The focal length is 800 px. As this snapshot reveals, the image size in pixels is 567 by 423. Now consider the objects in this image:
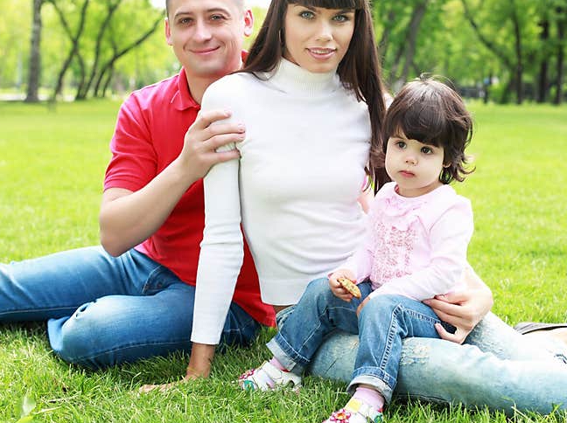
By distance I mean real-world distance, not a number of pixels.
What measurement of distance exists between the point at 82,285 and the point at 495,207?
4.78 meters

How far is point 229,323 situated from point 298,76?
3.57 ft

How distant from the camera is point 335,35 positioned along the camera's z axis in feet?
9.56

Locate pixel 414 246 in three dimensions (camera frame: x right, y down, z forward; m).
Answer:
(0.46, 0.12, 2.83)

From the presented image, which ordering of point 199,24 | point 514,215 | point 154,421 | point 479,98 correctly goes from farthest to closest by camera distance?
point 479,98
point 514,215
point 199,24
point 154,421

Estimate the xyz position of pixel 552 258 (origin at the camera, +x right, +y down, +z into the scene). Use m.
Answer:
(1.80, 0.31, 5.32)

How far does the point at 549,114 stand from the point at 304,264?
24.8m

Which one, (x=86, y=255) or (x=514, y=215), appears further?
(x=514, y=215)

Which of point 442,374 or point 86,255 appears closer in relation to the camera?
point 442,374

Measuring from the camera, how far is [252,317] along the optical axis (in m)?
3.48

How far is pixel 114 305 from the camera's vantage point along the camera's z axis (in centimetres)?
323

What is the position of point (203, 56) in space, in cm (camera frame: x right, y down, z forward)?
(-33, -63, 326)

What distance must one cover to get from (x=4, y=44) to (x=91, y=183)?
5147 centimetres

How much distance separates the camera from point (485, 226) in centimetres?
649

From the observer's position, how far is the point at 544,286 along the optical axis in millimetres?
4606

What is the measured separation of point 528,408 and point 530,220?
432 centimetres

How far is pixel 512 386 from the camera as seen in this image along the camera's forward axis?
2.62 metres

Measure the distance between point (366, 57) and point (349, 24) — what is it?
19cm

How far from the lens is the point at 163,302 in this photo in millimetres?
3282

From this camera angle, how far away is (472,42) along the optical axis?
151ft

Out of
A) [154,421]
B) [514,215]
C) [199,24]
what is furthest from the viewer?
[514,215]

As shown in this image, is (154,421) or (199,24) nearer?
(154,421)

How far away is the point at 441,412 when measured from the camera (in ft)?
8.90
